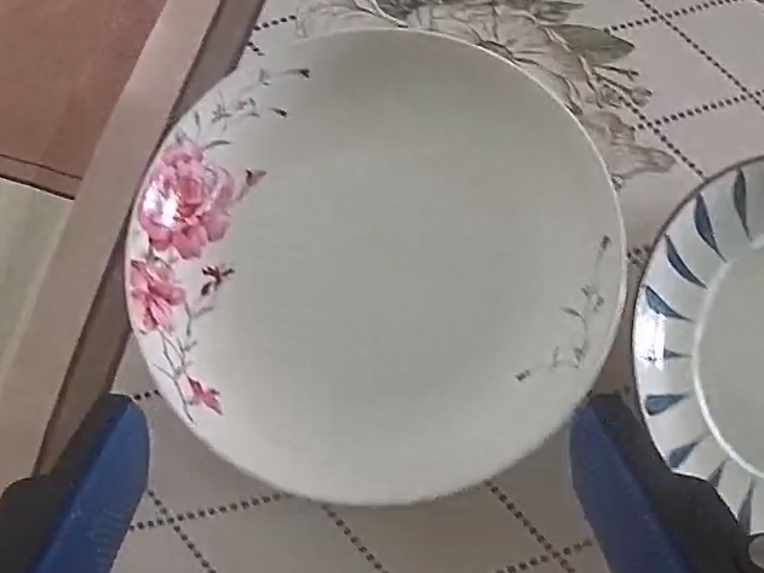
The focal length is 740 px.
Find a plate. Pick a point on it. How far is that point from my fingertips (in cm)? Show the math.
Where the fingertips would meet: pixel (353, 396), depth ≈ 13.1 cm
Plate: pixel (373, 276), depth ≈ 32.6 cm
Ahead = object depth − fingertip depth = 32.6 − 13.1 = 19.5 cm
Right of the fingertips ≈ 0.9 cm
Down from the fingertips ≈ -0.3 cm
Distance = √(ahead² + right² + down²) = √(19.5² + 0.9² + (-0.3)²) = 19.5 cm
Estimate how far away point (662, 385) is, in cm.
28.7
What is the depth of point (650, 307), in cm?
29.0
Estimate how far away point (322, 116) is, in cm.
34.7
